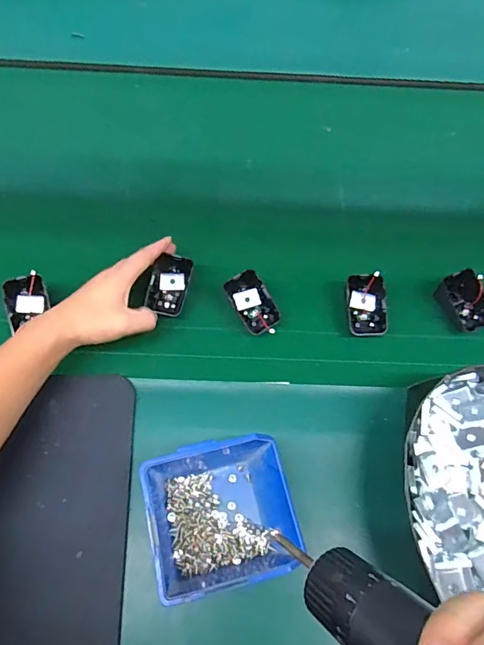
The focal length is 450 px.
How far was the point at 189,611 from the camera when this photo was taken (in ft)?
1.287

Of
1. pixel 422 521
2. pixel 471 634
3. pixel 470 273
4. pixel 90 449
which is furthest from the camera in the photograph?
pixel 470 273

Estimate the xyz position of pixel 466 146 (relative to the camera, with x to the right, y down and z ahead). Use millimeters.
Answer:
(332, -260, 660)

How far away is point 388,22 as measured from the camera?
2.764 feet

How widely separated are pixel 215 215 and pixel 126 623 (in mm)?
458

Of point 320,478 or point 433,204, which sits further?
point 433,204

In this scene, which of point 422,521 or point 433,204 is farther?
point 433,204

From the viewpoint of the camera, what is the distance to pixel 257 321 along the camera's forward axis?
512 millimetres

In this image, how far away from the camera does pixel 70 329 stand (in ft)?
1.406

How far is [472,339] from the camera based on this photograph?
0.518m

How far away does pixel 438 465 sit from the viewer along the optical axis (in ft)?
1.299

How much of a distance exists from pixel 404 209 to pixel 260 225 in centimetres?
19.3

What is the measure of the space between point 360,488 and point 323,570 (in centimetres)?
26.0

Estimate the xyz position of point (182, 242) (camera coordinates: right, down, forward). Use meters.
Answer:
(-0.076, -0.102, 0.570)

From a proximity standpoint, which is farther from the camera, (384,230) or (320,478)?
(384,230)

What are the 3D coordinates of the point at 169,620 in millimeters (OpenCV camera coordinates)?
(-63, 259, 388)

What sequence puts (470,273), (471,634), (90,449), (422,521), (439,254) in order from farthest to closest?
(439,254) → (470,273) → (90,449) → (422,521) → (471,634)

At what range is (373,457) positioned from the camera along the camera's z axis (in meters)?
0.455

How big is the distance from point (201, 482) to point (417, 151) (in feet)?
1.772

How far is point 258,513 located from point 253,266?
292 millimetres

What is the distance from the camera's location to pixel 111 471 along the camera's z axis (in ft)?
1.424

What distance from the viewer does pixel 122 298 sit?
1.494 ft

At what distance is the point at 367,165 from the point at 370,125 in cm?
7.4
